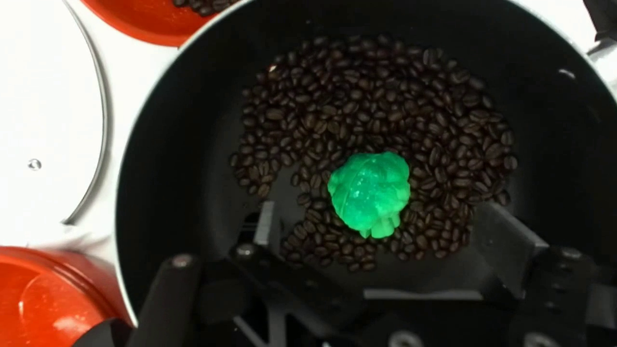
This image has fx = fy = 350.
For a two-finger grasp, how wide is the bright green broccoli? Close to 4.9 cm.
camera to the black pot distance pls It's 24.5 cm away.
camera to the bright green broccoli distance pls It's about 21.2 cm away.
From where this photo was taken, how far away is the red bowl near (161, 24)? Estimated at 23.4 cm.
